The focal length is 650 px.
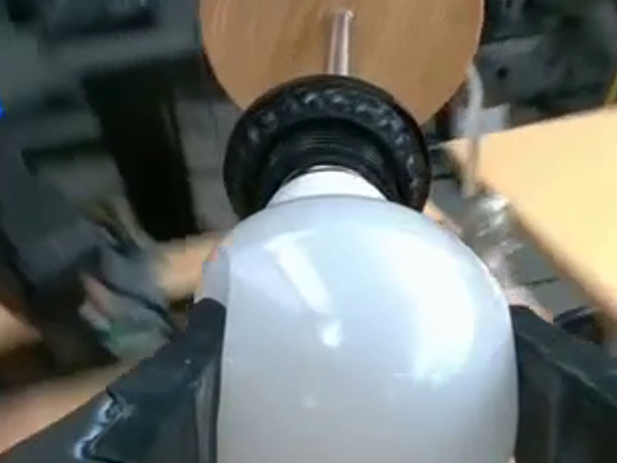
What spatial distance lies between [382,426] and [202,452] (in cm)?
2.4

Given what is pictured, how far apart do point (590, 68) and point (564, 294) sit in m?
2.78

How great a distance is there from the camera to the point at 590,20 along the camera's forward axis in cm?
291.6

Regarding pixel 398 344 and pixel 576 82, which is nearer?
pixel 398 344

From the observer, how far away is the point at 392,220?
10.5 centimetres

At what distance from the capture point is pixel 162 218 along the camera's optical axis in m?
0.94

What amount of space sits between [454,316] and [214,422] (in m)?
0.04

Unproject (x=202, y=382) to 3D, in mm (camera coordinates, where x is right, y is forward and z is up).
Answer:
(-13, 80, -18)

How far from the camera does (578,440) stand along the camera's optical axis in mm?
77

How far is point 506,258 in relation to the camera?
2.157ft

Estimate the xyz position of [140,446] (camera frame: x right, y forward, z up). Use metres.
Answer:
(-0.016, 0.063, -0.021)

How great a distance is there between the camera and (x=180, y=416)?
72 millimetres

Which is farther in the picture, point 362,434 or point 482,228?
point 482,228

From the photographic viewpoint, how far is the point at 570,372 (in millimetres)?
79

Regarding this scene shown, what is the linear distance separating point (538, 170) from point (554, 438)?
84.5 centimetres

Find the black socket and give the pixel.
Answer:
(328, 142)

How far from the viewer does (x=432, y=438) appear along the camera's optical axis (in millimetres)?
89

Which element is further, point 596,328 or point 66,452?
point 596,328
